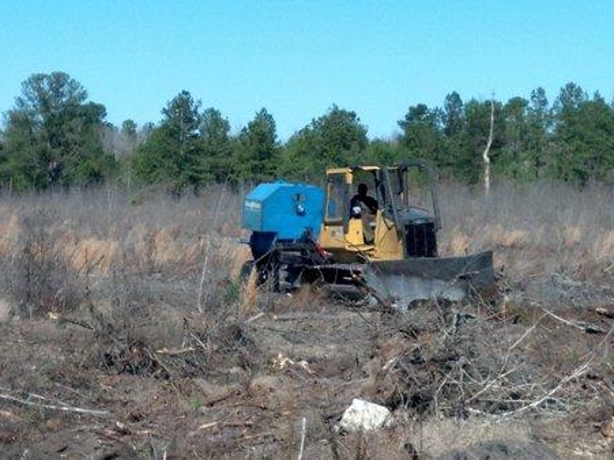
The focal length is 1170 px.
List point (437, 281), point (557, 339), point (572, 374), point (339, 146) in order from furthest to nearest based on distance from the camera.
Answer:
point (339, 146) → point (437, 281) → point (557, 339) → point (572, 374)

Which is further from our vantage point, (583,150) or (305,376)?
(583,150)

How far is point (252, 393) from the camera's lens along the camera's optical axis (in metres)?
10.4

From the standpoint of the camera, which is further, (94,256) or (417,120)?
(417,120)

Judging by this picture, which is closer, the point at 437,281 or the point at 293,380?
the point at 293,380

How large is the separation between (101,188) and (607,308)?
80.9 feet

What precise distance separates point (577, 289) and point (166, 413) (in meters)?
11.9

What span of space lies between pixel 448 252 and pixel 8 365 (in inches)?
605

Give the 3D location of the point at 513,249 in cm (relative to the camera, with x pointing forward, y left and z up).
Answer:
(2717, -481, -46)

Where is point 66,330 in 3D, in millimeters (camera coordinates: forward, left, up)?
(12976, 2656, -1103)

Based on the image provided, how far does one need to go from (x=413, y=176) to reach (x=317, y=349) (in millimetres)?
21687

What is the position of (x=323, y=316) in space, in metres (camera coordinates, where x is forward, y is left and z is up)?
(15.23, -0.21, -1.12)

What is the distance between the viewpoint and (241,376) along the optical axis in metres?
11.0

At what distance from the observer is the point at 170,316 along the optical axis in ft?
39.2

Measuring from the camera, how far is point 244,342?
11.9 metres

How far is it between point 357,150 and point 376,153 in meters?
0.65

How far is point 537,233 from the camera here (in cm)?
2931

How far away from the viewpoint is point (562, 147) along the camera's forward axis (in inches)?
1660

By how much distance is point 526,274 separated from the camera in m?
22.6

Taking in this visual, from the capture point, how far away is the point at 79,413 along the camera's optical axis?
9.84 meters

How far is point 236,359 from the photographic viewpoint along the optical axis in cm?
1143

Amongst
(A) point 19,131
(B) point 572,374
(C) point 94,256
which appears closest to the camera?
(B) point 572,374

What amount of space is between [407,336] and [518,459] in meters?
2.93
